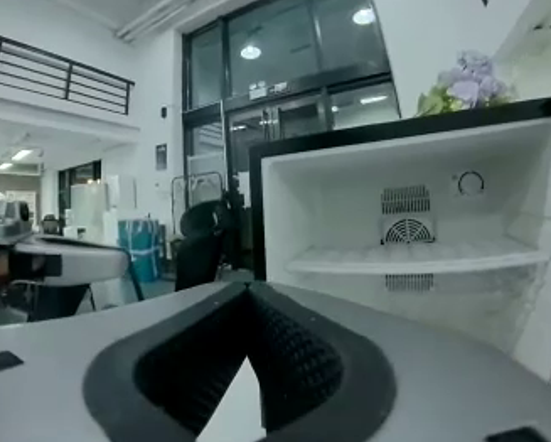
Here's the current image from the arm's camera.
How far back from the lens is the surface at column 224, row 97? About 3608 millimeters
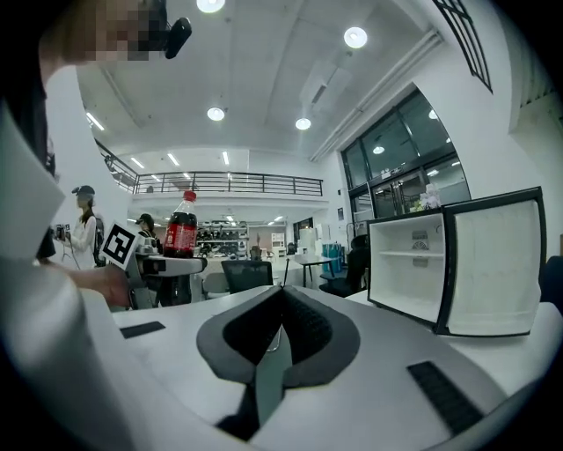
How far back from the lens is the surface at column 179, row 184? About 3992 millimeters
